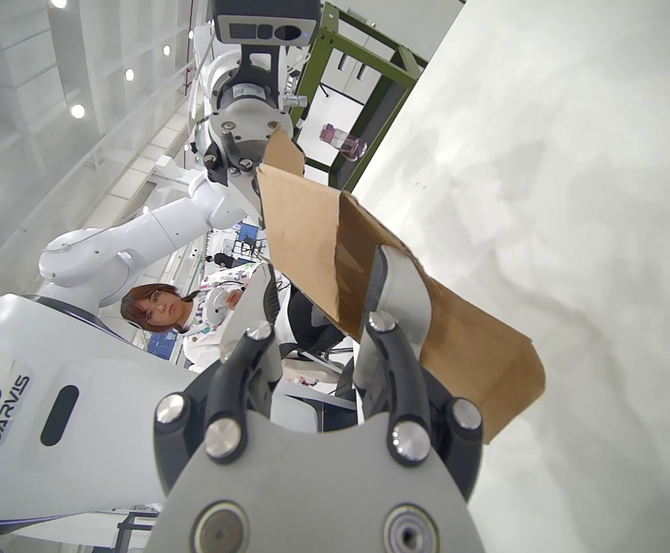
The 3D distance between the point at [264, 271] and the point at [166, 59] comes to 7.18 m.
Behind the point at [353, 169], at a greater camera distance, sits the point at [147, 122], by 4.02 m.
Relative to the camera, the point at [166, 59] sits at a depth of 4.85 m.
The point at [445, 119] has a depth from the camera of 0.33 m.
